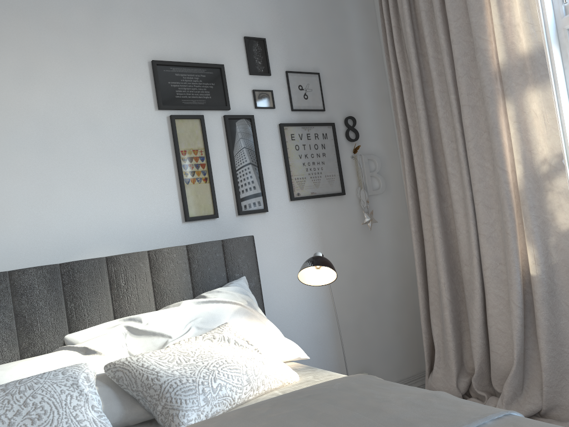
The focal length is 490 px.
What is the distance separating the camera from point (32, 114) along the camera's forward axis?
79.0 inches

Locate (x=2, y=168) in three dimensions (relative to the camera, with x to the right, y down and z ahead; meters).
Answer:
(-1.10, -0.21, 1.93)

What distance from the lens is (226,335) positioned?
169 cm

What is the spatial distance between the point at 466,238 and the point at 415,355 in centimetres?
93

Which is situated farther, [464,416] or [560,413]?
[560,413]

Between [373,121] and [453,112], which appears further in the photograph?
[373,121]

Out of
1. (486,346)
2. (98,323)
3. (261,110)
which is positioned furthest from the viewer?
(261,110)

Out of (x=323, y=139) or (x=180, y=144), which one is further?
(x=323, y=139)

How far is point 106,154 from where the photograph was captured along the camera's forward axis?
2.14m

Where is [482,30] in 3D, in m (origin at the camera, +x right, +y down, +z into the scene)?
(0.88, -0.85, 2.19)

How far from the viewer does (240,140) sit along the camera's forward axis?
2.48m

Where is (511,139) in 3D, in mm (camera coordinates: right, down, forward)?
(1023, -375, 2220)

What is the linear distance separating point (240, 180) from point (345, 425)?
158 cm

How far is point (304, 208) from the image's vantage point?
265 centimetres

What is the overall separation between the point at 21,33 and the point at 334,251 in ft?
5.88

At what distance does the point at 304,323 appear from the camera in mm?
2580

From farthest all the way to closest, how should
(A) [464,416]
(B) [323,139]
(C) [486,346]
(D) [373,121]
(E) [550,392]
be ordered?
(D) [373,121] > (B) [323,139] > (C) [486,346] > (E) [550,392] > (A) [464,416]

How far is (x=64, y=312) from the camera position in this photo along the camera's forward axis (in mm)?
1845

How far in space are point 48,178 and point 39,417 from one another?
111 cm

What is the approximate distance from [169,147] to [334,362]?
1410 mm

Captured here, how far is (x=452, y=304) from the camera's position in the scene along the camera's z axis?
2.45 m

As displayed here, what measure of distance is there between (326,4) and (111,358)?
2.29 meters

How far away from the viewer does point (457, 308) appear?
8.16ft
